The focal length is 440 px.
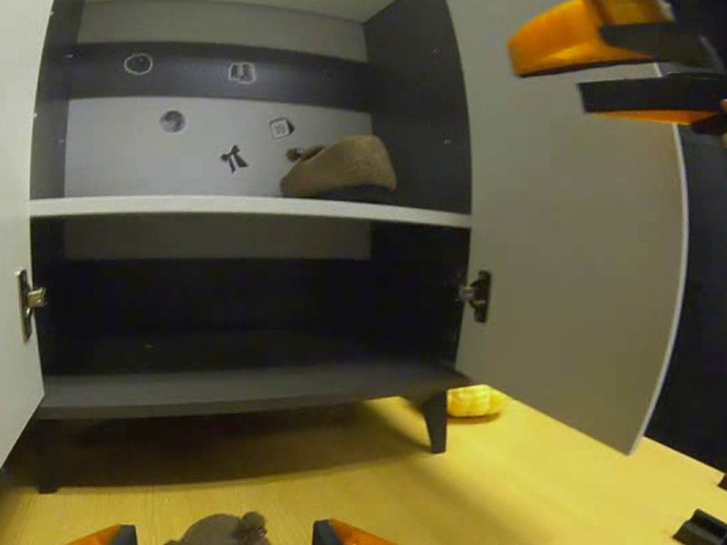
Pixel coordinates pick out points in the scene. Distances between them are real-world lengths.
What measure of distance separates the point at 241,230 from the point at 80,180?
0.259 meters

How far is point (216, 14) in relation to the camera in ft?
1.952

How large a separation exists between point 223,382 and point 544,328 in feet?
1.066

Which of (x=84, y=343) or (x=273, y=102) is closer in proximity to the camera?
(x=84, y=343)

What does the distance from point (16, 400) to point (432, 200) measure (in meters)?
0.552

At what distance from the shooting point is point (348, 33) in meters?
0.702

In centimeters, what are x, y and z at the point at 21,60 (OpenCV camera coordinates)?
(-24.4, -21.1, 22.9)

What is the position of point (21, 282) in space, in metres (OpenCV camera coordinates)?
(-0.251, 0.000, 0.251)

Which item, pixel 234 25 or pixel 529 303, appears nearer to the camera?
pixel 529 303

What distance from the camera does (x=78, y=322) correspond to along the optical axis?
51.5 cm

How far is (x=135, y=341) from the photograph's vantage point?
1.571 feet

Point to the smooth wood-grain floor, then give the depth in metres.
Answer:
(523, 495), 0.428 metres

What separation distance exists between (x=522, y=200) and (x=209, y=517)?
446 millimetres

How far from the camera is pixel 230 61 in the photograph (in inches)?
24.07

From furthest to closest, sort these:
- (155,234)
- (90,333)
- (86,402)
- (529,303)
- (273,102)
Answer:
(273,102) > (155,234) > (90,333) > (529,303) > (86,402)

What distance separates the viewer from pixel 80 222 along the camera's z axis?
0.509m

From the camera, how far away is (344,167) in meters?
0.464

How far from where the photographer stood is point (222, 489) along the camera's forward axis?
373 mm
